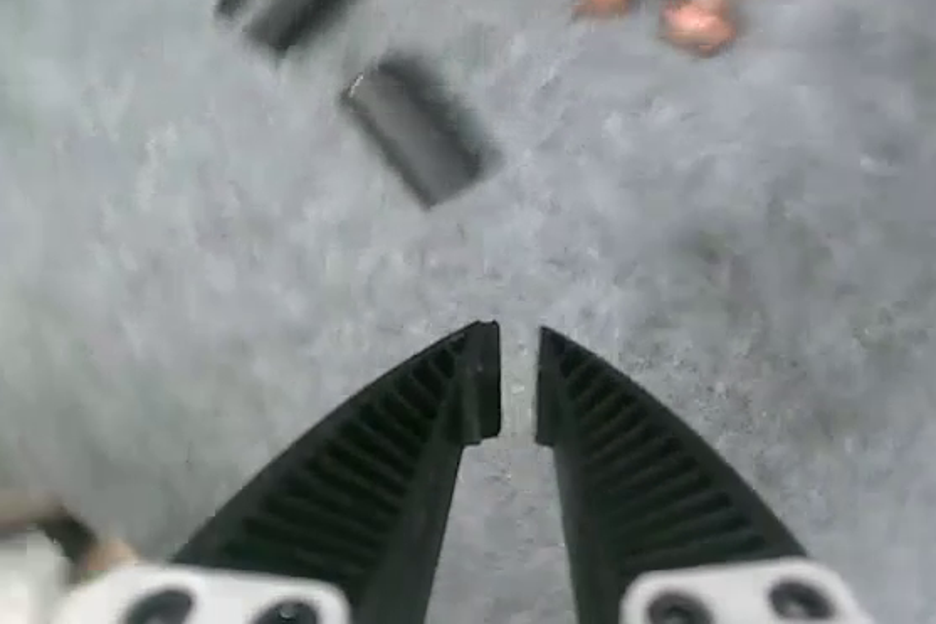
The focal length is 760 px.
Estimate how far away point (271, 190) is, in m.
0.187
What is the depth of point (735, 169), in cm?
20.5
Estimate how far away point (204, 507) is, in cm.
20.7
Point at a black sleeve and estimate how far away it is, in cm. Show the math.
Position in the image: (417, 130)
Endpoints: (370, 67), (465, 187)
Size in the image = sqrt((465 - 370)**2 + (187 - 67)**2) = 153 px
Physical size ~ 3.7 cm
Depth = focal length * physical size / size in the image = 760 * 3.7 / 153 = 18.4 cm
